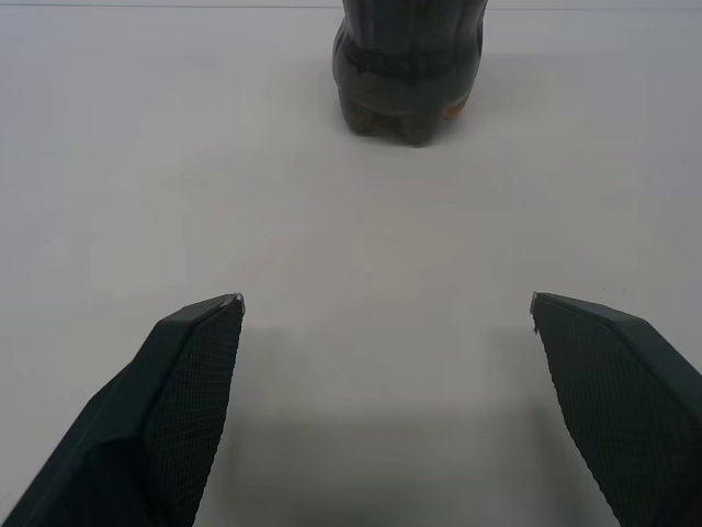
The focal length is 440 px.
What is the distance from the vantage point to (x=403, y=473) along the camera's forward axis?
3.70 inches

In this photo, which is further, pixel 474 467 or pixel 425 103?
pixel 425 103

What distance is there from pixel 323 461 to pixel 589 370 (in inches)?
2.25

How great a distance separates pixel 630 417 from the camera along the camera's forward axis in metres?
0.068

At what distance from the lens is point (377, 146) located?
6.38 inches

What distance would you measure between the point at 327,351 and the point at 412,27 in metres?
0.093

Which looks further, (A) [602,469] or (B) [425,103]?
(B) [425,103]

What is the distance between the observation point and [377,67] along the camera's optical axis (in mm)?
136

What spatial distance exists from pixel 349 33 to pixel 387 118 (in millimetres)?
31

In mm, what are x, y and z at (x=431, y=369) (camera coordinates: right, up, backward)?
(20, -26, -107)

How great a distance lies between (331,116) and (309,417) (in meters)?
0.118

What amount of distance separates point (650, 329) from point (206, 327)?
7.8 centimetres

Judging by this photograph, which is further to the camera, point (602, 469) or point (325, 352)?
point (325, 352)

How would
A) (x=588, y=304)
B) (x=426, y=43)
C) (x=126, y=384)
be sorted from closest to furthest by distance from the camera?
1. (x=126, y=384)
2. (x=588, y=304)
3. (x=426, y=43)

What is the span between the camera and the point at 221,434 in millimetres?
82

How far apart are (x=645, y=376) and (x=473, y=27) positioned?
11.2cm

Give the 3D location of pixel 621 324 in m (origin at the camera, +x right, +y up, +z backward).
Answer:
(0.046, -0.010, -0.074)

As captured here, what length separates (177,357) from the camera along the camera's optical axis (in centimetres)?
6.8

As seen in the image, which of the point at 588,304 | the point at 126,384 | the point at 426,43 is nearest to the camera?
the point at 126,384

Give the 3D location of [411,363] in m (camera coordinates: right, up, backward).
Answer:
(0.015, -0.025, -0.108)

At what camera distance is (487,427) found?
97mm

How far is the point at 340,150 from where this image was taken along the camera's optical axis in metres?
0.160

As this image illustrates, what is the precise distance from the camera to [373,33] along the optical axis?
127 millimetres
